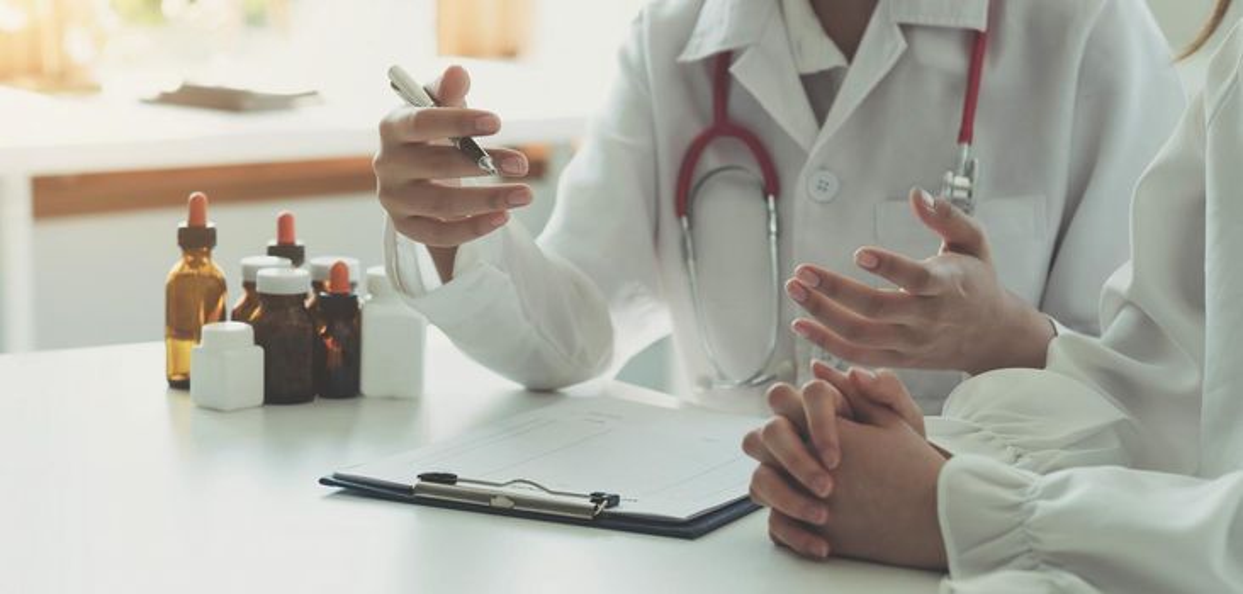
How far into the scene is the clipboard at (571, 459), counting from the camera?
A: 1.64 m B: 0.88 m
A: 1.64 m
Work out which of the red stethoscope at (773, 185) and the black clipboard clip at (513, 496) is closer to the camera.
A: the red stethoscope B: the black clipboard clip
B: the black clipboard clip
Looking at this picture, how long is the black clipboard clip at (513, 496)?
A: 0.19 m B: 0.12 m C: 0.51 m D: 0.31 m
B: 0.12 m
